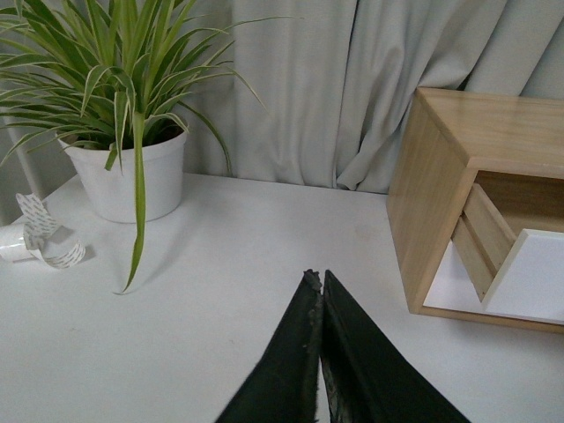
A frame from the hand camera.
I'm checking: pixel (241, 267) further than 24 cm from the camera? True or false? True.
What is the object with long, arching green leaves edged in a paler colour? A potted plant
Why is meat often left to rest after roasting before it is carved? Resting helps the meat hold on to its juices when it is cut.
closest to cam between pixel (256, 196) and pixel (463, 366)? pixel (463, 366)
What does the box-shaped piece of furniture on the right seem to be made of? Wood
Range to pixel (362, 258), in cm? Roughly is fine. Just the number. 51
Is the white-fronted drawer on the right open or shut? Open
How far is the cabinet at (440, 189) from me, looking through this camera, in cm? Roughly is fine. Just the number. 37
